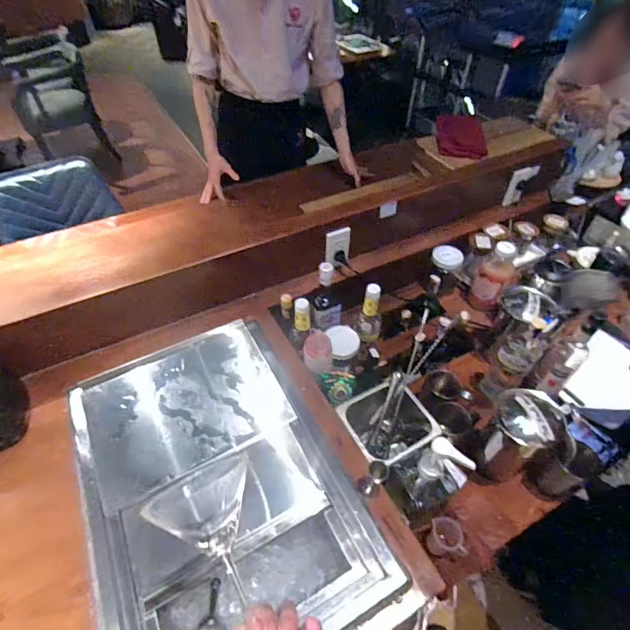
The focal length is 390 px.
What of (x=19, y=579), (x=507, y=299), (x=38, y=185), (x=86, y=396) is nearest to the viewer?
(x=19, y=579)

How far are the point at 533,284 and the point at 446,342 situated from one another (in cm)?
26.6

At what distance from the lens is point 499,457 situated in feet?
2.82

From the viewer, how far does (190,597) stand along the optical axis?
71.0 centimetres

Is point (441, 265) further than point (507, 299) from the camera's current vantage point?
Yes

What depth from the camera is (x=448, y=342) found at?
1097 mm

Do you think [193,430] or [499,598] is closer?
[193,430]

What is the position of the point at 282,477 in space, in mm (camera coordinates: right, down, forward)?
(-61, 310, 745)

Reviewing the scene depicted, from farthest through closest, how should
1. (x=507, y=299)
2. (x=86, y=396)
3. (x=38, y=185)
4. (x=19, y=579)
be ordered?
(x=38, y=185)
(x=507, y=299)
(x=86, y=396)
(x=19, y=579)

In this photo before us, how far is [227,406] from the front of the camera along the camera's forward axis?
81.0 cm

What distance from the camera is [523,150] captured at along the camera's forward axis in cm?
119.1

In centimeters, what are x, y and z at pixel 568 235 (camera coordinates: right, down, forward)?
(83.6, -26.0, 128.9)

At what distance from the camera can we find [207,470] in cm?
72.8

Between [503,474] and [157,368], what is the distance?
78.8cm

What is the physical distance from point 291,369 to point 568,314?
2.131 feet

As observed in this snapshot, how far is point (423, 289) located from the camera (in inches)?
45.77

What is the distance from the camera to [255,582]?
74.5 centimetres

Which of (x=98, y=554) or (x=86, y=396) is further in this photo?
(x=86, y=396)

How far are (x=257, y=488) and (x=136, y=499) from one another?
0.699 feet

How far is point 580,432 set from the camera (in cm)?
90.7

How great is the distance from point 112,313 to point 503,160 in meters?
1.19

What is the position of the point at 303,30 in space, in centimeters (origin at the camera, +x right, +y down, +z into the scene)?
(-3.7, -88.7, 121.9)

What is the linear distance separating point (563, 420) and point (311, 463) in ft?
1.58
